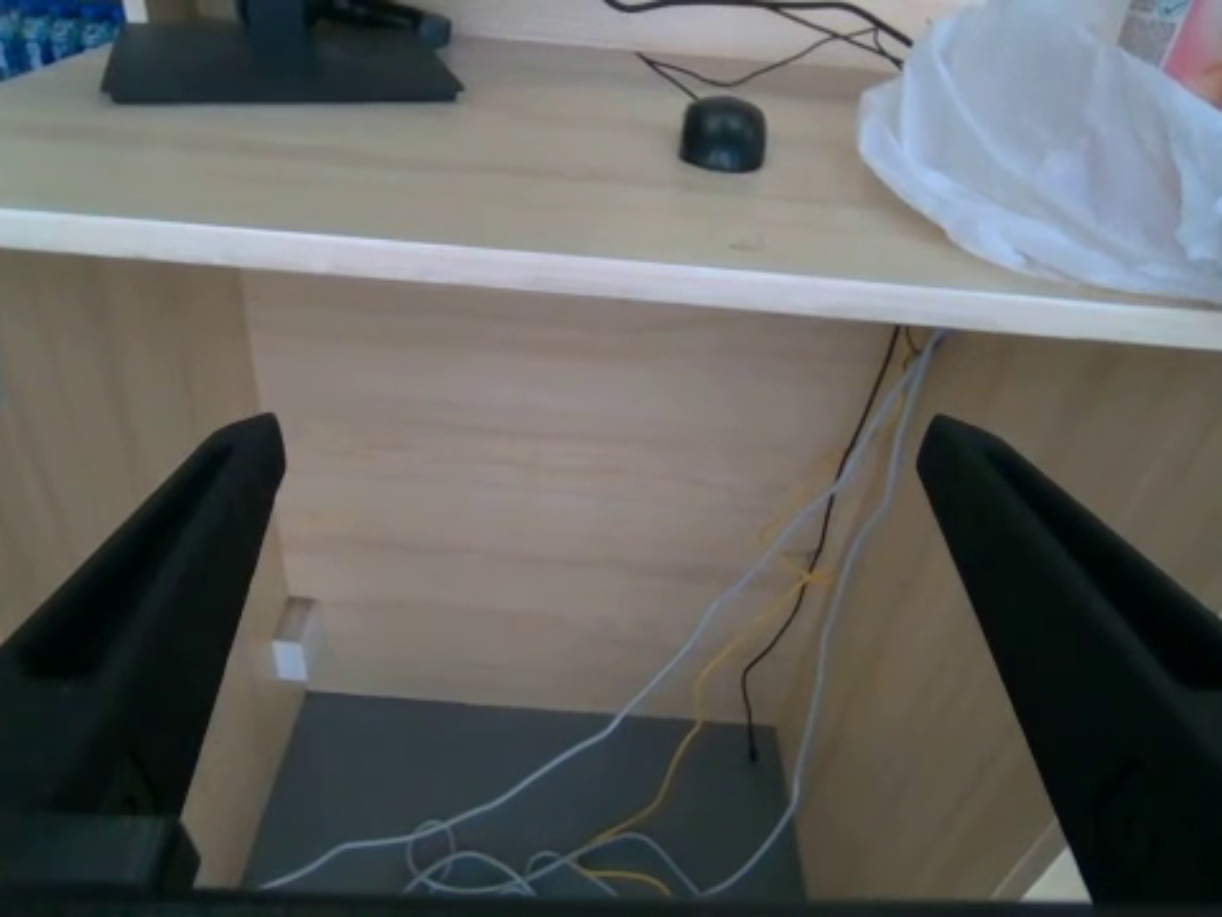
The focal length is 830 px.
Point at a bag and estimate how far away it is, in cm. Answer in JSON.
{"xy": [1083, 174], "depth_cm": 37.0}
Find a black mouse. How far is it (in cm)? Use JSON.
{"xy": [726, 126], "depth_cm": 49.9}
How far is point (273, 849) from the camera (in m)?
1.183
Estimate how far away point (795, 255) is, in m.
0.408
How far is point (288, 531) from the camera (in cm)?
114.9
